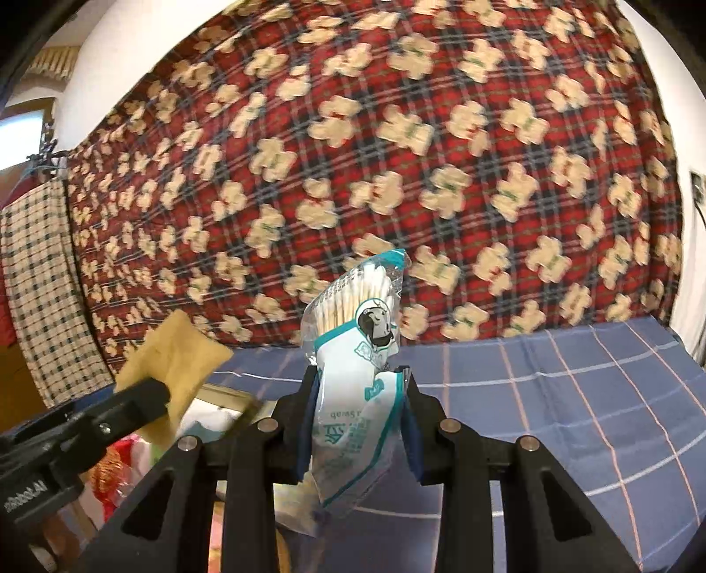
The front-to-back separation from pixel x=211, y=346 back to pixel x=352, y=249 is 0.265 metres.
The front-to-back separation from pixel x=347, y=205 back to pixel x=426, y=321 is 0.060 metres.
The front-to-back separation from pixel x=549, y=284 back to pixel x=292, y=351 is 0.136 metres.
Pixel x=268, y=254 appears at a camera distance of 0.415 metres.
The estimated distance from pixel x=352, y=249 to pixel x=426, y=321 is 0.162 metres.
